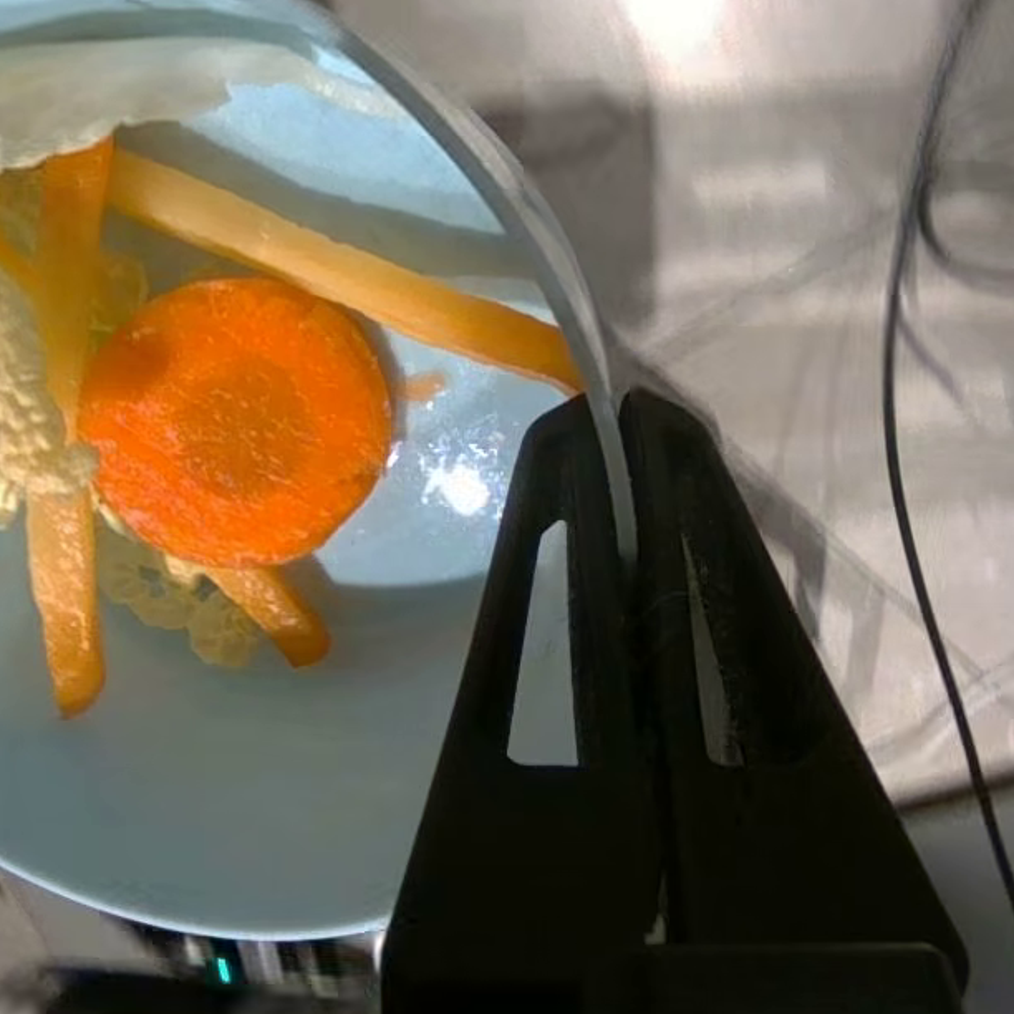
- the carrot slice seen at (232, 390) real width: 34 mm.
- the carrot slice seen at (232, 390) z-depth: 117 mm.
